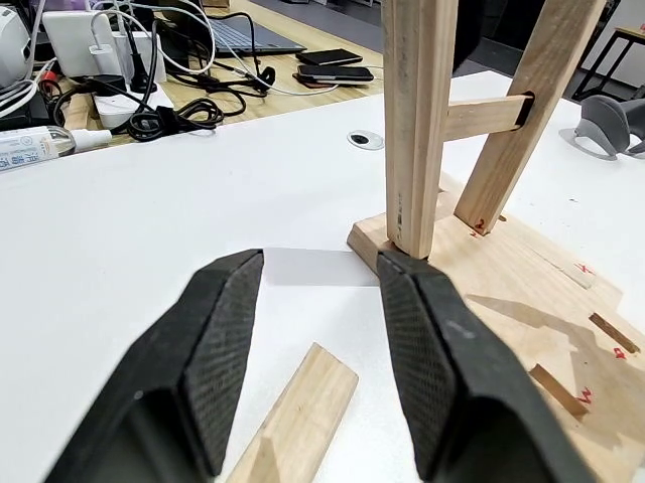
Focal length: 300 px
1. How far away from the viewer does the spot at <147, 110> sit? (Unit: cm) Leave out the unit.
39.1
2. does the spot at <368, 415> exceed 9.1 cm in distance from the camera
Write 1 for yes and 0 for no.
1
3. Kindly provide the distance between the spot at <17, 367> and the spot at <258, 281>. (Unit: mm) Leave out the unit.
197
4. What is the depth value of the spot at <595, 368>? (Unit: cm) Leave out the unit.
20.7
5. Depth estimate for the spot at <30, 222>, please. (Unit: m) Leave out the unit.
0.264
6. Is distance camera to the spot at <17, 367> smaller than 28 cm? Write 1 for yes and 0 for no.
1
